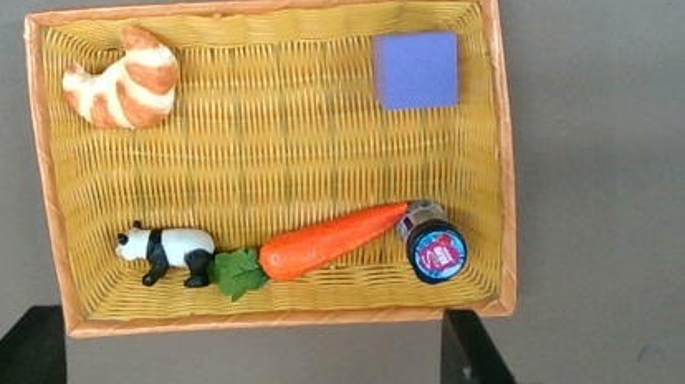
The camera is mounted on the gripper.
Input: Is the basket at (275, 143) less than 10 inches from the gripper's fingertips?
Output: no
